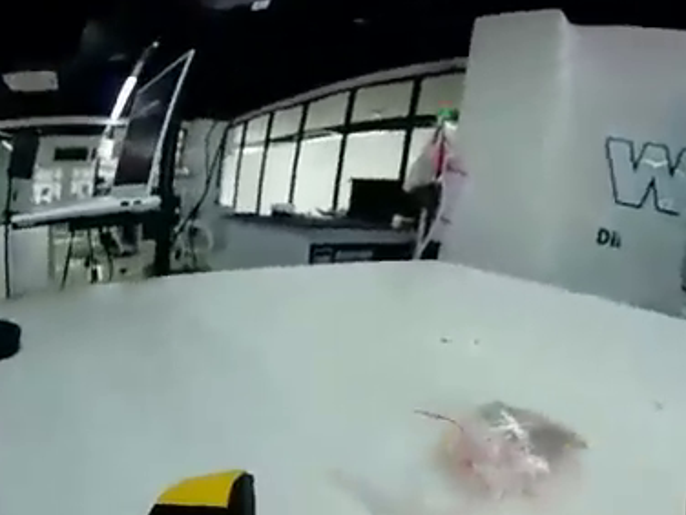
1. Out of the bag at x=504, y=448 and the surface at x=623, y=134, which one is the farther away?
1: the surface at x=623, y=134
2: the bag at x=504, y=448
1
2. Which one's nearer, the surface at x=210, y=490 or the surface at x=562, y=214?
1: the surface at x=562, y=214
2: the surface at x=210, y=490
2
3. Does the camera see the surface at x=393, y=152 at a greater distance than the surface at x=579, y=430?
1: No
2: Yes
2
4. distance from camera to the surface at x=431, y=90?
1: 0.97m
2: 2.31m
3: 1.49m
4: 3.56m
4
